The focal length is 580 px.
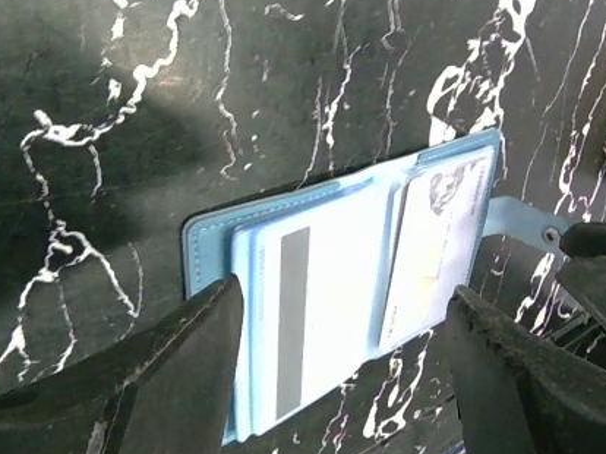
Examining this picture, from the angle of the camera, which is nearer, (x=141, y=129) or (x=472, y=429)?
(x=472, y=429)

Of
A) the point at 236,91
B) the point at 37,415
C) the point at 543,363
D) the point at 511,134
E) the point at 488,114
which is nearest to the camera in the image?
the point at 37,415

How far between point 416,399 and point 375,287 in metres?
0.13

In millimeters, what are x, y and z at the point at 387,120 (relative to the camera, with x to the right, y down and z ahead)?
(31, -39, 208)

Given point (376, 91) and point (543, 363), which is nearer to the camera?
point (543, 363)

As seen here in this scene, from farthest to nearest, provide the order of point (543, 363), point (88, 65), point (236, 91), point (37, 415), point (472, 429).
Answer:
point (236, 91)
point (88, 65)
point (472, 429)
point (543, 363)
point (37, 415)

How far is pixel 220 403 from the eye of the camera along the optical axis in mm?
129

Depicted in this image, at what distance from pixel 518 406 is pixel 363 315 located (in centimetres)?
16.1

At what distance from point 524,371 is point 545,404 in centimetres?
1.3

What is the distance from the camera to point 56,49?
129mm

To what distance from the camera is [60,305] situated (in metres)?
0.16

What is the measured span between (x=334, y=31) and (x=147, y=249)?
86 mm

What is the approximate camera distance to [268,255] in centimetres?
19.0

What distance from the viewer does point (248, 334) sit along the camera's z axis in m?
0.20

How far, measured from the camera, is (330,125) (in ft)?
0.63

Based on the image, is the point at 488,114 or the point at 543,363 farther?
the point at 488,114

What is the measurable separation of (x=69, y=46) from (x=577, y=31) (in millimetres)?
236

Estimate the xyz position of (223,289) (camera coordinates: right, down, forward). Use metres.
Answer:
(-0.018, 0.014, 0.136)

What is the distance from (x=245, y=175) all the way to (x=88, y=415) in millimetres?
118

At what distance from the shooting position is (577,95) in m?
0.30

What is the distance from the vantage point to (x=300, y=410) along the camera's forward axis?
0.26m

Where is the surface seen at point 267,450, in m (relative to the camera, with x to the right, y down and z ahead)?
(-0.015, 0.098, 0.256)

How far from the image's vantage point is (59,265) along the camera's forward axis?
0.15 m
